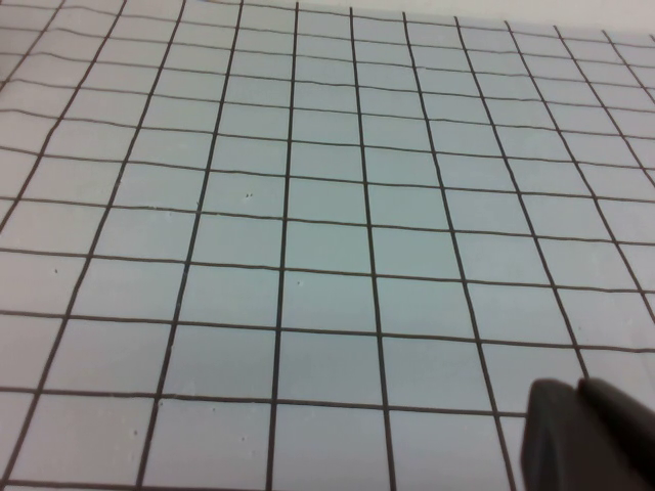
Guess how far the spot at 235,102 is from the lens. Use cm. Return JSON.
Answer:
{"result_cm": 55.2}
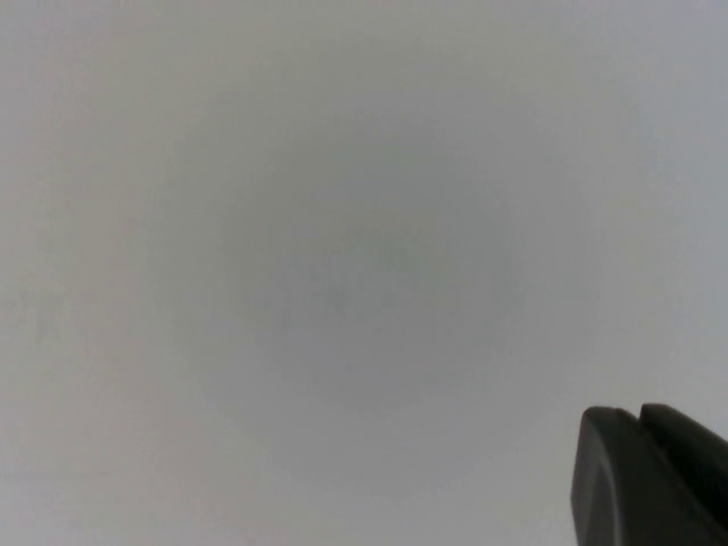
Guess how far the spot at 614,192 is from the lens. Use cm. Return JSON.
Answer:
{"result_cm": 30.2}
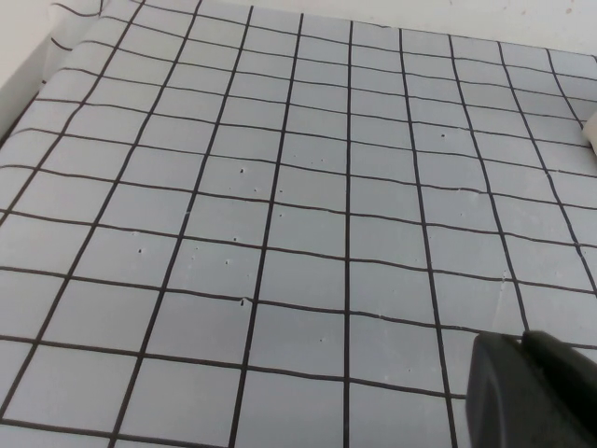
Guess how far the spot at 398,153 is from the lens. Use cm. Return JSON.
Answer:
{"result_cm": 41.5}
